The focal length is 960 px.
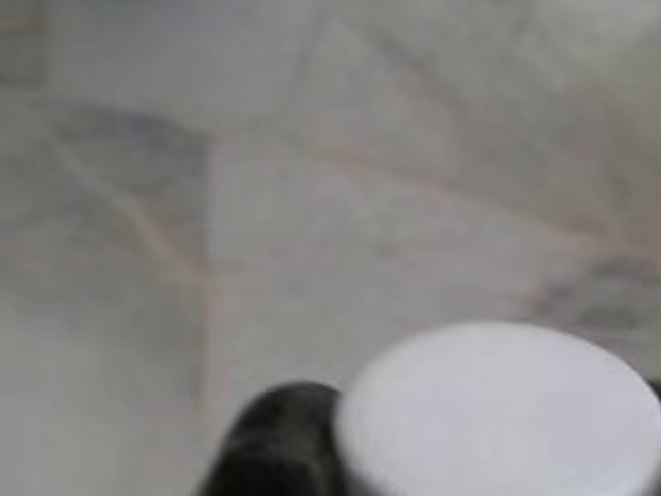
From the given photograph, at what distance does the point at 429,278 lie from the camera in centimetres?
68.1

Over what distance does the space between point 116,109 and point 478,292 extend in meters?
0.300

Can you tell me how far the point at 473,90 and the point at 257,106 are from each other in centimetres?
16.0

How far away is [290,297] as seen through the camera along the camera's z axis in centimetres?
68.2

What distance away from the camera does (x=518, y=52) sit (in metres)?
0.720

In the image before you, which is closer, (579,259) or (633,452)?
(633,452)

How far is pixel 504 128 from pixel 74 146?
31.7 cm

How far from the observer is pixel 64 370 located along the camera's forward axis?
67.7 centimetres

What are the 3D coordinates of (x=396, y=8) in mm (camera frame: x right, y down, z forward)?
(49, -177, 733)

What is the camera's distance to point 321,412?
3.23 inches

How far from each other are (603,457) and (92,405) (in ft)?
2.073

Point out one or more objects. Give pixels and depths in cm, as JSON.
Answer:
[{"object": "white screw cap", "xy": [504, 457], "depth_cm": 7.5}, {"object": "white marble-tiled floor", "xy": [530, 121], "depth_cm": 70.6}]

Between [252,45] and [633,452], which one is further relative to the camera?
[252,45]

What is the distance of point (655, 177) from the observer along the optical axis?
2.269 ft

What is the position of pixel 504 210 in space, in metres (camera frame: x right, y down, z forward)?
(0.125, -0.025, 0.690)

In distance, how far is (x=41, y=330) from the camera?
0.685 m

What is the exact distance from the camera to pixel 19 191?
712 mm
